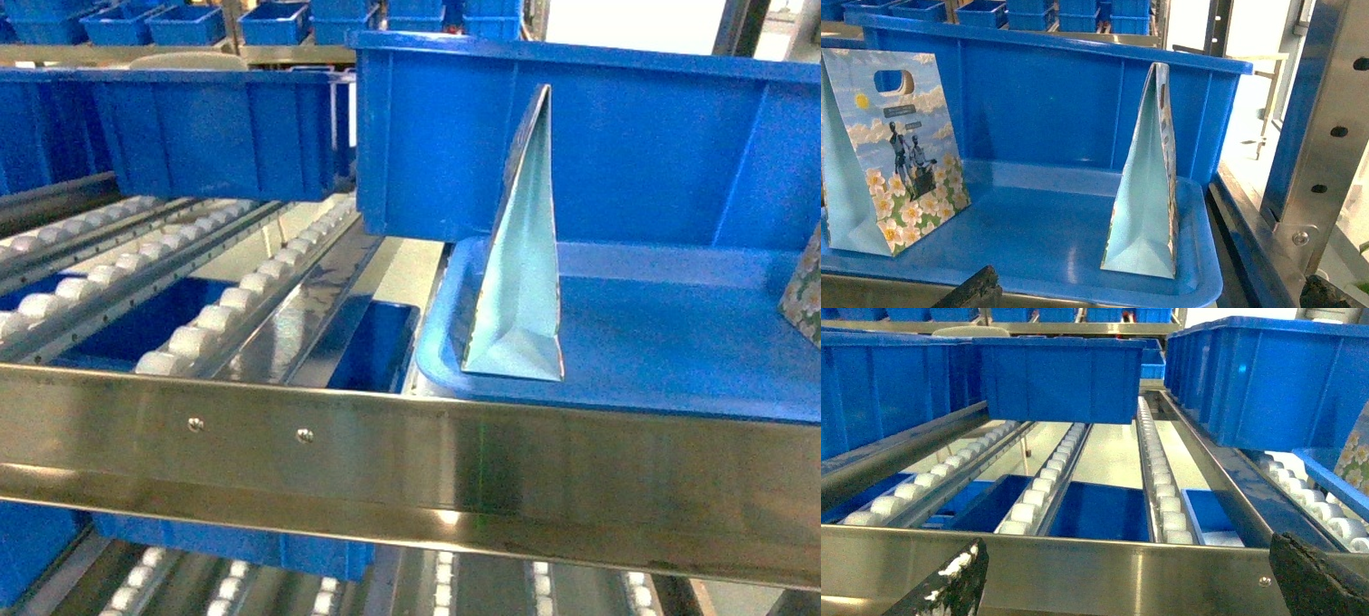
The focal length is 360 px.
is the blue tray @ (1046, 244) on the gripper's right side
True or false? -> False.
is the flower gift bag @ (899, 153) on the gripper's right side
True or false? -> False.
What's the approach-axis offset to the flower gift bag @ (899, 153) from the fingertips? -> 20.2 centimeters.
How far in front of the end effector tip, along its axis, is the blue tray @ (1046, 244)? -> 18.3 centimeters.
